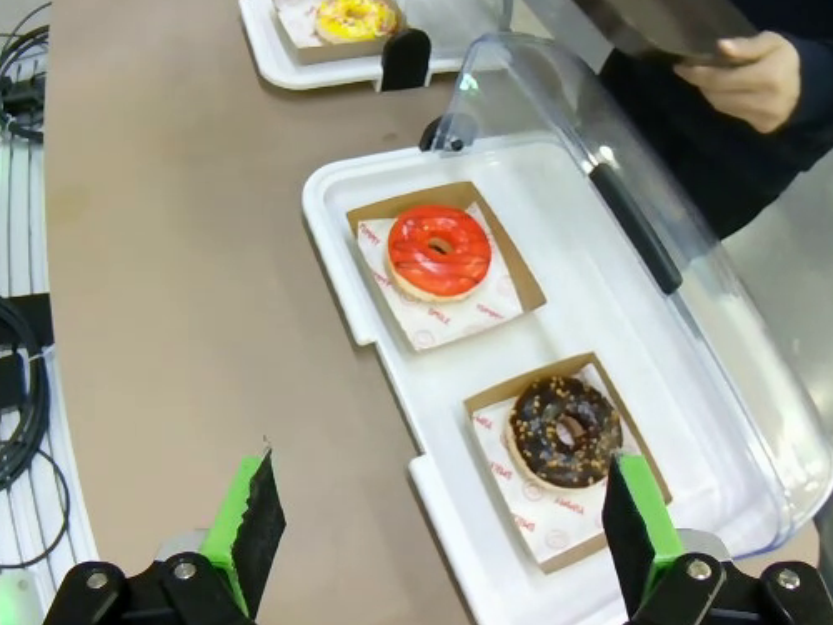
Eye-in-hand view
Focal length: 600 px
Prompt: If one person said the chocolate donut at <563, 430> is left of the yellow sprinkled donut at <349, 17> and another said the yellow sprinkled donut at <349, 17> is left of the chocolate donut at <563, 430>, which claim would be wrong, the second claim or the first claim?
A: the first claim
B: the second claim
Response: A

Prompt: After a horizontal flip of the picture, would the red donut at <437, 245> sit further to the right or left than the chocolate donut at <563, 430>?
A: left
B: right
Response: B

